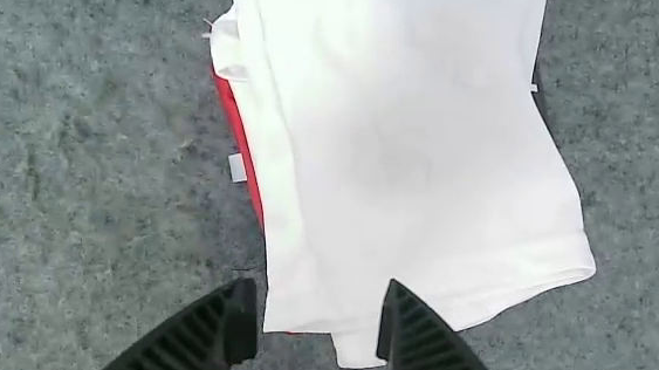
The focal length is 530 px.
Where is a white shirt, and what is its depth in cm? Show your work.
Location: (402, 128)
Endpoints: (255, 172), (546, 125)
Size in pixels = sqrt((546 - 255)^2 + (172 - 125)^2) = 295 px
Actual size ≈ 13.3 cm
Distance = focal length * actual size / size in pixels = 530 * 13.3 / 295 = 23.9 cm
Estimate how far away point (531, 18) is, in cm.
23.1
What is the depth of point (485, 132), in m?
0.233
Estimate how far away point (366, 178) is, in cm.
22.2
